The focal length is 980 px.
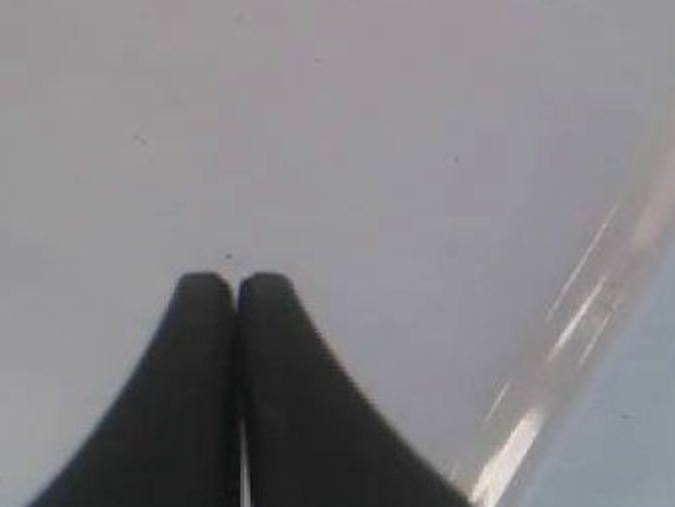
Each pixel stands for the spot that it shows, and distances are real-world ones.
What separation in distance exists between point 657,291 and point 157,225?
0.132 metres

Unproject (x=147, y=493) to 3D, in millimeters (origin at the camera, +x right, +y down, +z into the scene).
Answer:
(-14, 18, 76)

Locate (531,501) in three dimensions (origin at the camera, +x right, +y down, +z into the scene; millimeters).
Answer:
(49, 63, 275)

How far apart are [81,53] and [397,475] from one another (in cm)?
19.5

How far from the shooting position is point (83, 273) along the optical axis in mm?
254

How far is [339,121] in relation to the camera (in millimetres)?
259

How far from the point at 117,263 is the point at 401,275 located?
0.074 metres

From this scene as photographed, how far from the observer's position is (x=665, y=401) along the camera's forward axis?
277mm

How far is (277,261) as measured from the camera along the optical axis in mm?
260

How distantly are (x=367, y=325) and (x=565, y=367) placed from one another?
0.172ft

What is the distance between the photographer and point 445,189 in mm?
264

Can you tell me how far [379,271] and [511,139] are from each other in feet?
0.161

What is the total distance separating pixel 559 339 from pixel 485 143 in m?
0.055

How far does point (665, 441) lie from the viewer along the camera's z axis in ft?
0.913

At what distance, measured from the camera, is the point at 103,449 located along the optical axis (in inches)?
3.22

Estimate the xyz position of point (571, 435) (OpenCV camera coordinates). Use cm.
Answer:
(6.0, 4.6, 27.5)

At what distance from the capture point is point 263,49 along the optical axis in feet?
0.833

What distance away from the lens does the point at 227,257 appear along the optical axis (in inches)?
10.20
